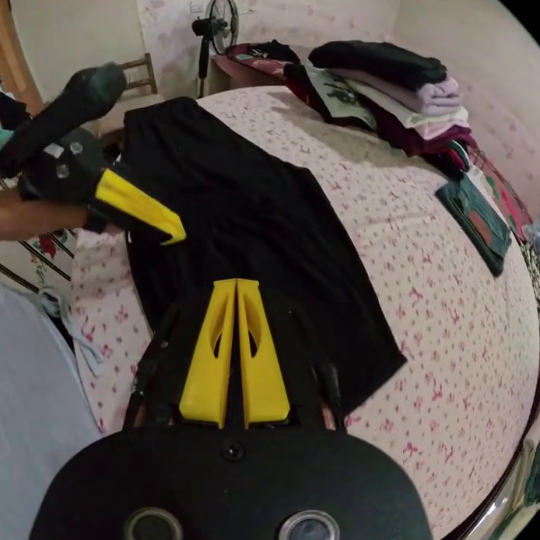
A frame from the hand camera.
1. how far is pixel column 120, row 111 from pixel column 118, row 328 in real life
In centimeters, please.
150.6 centimeters
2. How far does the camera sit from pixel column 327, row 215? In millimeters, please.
320 millimeters
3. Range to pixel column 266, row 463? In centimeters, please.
4.0 centimeters
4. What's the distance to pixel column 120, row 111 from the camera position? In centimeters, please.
94.7 centimeters
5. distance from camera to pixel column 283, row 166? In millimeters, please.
366 millimeters
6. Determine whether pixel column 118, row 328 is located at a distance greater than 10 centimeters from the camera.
Yes
